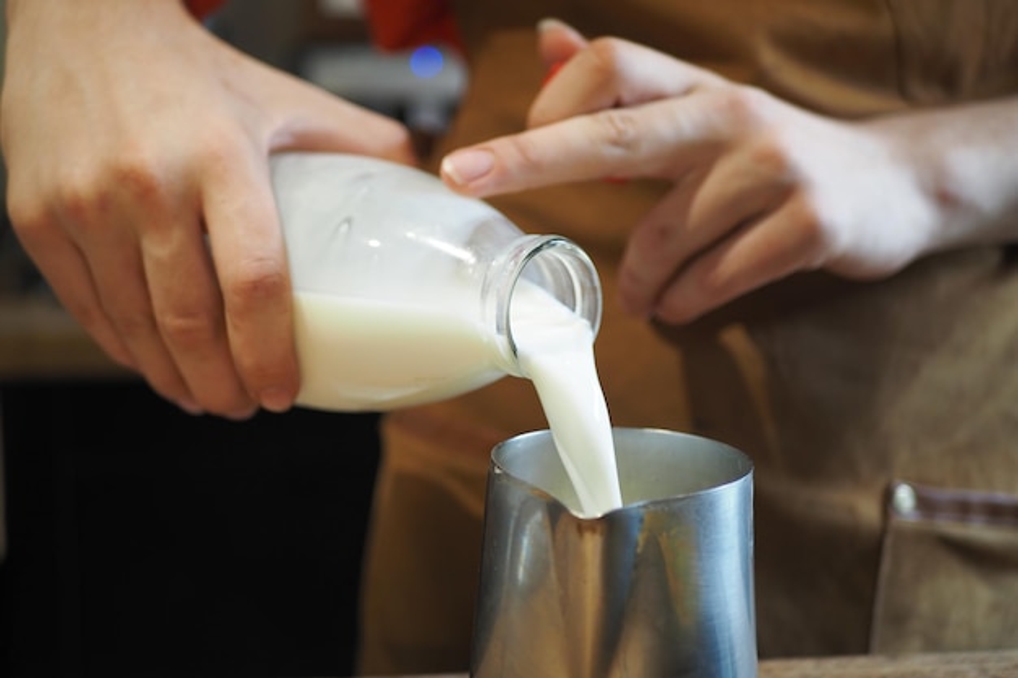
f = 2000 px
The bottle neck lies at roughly 58.5 cm from the camera.
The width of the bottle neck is 3.6 cm.
